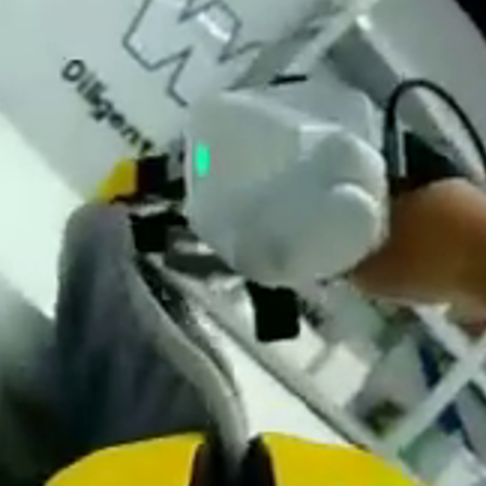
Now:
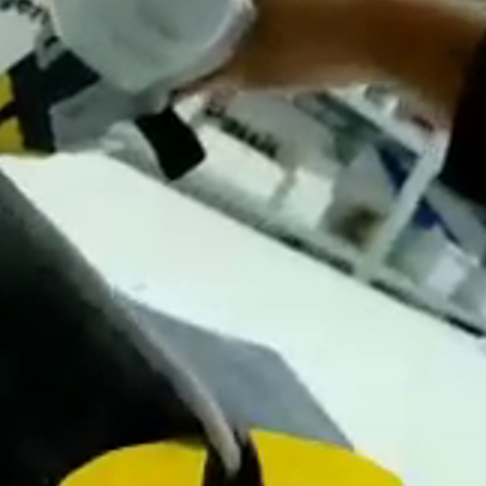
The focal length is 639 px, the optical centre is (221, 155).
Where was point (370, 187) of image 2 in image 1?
[403, 381]
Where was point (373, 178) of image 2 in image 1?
[408, 373]
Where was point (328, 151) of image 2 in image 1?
[374, 337]
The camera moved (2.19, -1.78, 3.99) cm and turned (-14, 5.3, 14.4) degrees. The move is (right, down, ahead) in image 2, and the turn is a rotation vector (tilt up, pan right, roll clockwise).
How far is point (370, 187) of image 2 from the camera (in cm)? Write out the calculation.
Same point in image 1: (403, 381)
Lens distortion: too large to triangulate
Depth ≈ 342.2 cm
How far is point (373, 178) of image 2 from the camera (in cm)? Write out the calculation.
Same point in image 1: (408, 373)
Lens distortion: too large to triangulate
Depth ≈ 341.3 cm
